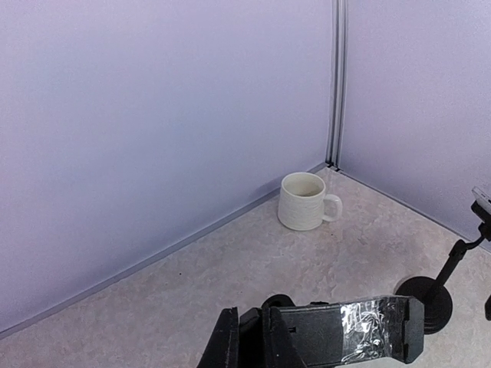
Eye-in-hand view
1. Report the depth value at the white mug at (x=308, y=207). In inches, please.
about 20.1 in
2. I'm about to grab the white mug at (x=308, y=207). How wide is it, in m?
about 0.123 m
